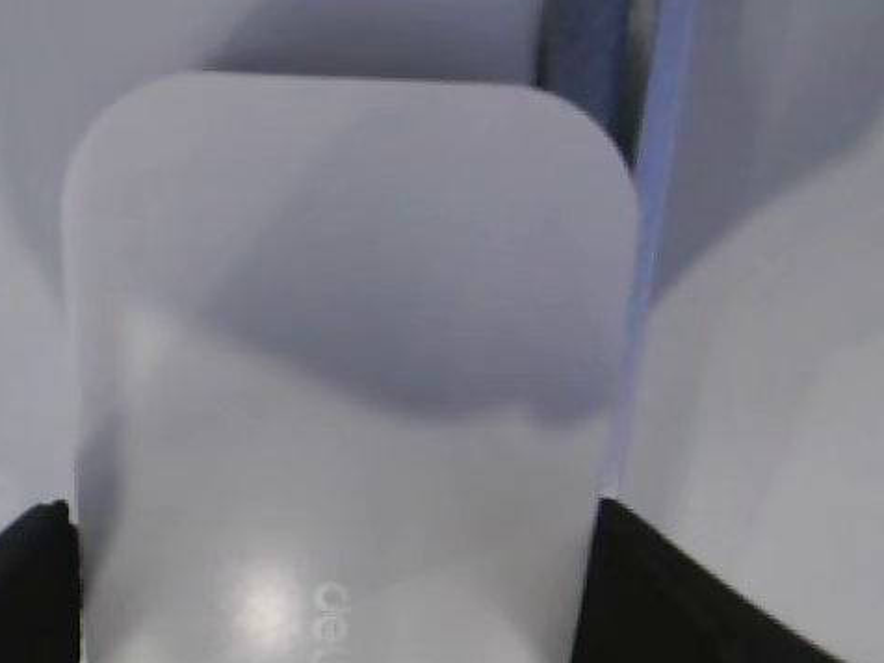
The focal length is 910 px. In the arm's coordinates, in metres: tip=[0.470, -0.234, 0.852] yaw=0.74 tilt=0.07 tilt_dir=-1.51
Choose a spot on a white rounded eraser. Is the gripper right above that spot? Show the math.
White rounded eraser: at (338, 457)
Where the gripper would land: (316, 558)
Error right in the picture ≈ 0.003 m
Error up in the picture ≈ 0.021 m
Picture right, in the arm's axes = (cos(yaw), sin(yaw)) = (cos(0.74), sin(0.74)) = (0.738, 0.674)
Picture up, in the arm's axes = (-sin(yaw), cos(yaw)) = (-0.674, 0.738)
Move = error right * picture right + error up * picture up = 0.003 * (0.738, 0.674) + 0.021 * (-0.674, 0.738) = (-0.012, 0.018) m
Goal = tip + move = (0.470, -0.234) + (-0.012, 0.018) = (0.458, -0.216) m
Length of the move = sqrt((-0.012)^2 + 0.018^2) = 0.022 m
Lined up (within 0.02 m)? 0.022 >= 0.02, so no
